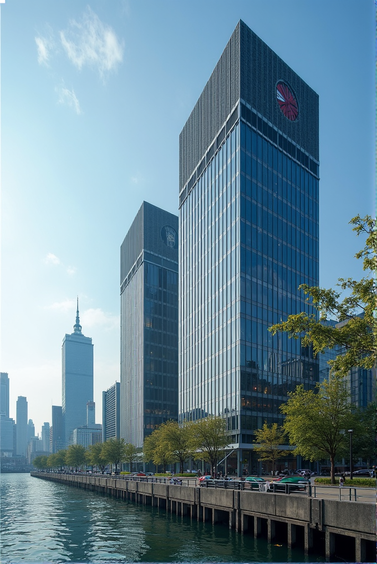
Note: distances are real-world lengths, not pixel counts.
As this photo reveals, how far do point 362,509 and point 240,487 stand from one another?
56.5 feet

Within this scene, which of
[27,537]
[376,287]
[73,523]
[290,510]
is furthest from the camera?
[73,523]

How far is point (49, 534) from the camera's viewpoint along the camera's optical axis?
4228 cm

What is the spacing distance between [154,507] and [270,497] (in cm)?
2840

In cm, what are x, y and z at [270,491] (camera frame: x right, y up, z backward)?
(569, -1443, -3669)

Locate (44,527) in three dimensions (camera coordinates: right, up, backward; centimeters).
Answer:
(-1259, -2146, -4644)

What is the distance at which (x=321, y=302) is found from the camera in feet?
73.7

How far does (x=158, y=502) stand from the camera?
191ft

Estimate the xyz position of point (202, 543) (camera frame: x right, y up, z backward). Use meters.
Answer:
(0.93, -17.14, -34.81)

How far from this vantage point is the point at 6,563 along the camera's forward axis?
30.4 m

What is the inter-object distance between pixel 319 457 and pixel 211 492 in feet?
54.5

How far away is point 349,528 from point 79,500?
60.6 meters

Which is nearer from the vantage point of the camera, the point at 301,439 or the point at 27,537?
the point at 27,537

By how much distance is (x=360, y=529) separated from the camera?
2589 cm

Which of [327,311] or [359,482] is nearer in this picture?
[327,311]

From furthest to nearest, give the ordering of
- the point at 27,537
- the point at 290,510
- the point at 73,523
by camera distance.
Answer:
the point at 73,523
the point at 27,537
the point at 290,510

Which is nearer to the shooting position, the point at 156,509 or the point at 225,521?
the point at 225,521

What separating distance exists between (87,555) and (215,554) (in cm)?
809

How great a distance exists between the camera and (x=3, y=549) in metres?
36.1

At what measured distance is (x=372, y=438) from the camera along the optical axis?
7538cm

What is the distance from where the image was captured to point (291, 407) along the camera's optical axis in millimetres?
53250

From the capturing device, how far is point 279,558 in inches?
1156

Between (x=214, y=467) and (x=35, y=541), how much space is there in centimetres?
3912
